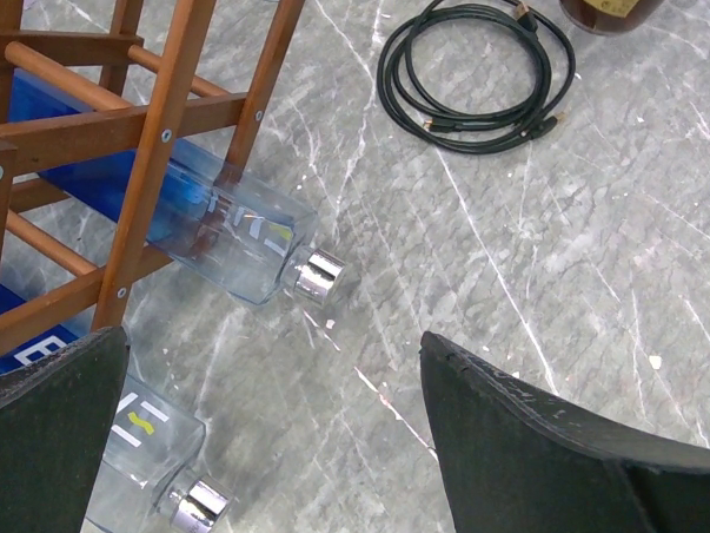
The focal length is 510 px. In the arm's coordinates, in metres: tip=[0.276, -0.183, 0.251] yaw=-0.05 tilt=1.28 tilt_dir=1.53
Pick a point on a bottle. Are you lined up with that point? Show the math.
Bottle: at (150, 488)
Where the gripper would land if it went straight down: (295, 431)
Gap right in the image ~ -0.074 m
Gap up in the image ~ -0.040 m
Image right, in the arm's axes = (cos(yaw), sin(yaw)) = (cos(-0.05), sin(-0.05)) = (0.999, -0.050)
Image up, in the arm's axes = (-sin(yaw), cos(yaw)) = (0.050, 0.999)
Move = gap right * image right + gap up * image up = -0.074 * (0.999, -0.050) + (-0.040) * (0.050, 0.999) = (-0.076, -0.036) m
New position = tip + move = (0.276, -0.183) + (-0.076, -0.036) = (0.200, -0.219) m
Length of the move = sqrt((-0.076)**2 + (-0.036)**2) = 0.084 m
Lined up (within 0.02 m)? 0.084 >= 0.02, so no
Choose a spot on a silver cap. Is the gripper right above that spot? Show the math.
Silver cap: at (201, 506)
Where the gripper would land if it went straight down: (295, 431)
Gap right in the image ~ -0.049 m
Gap up in the image ~ -0.048 m
Image right, in the arm's axes = (cos(yaw), sin(yaw)) = (cos(-0.05), sin(-0.05)) = (0.999, -0.050)
Image up, in the arm's axes = (-sin(yaw), cos(yaw)) = (0.050, 0.999)
Move = gap right * image right + gap up * image up = -0.049 * (0.999, -0.050) + (-0.048) * (0.050, 0.999) = (-0.051, -0.046) m
New position = tip + move = (0.276, -0.183) + (-0.051, -0.046) = (0.225, -0.229) m
Length of the move = sqrt((-0.051)**2 + (-0.046)**2) = 0.069 m
Lined up (within 0.02 m)? 0.069 >= 0.02, so no
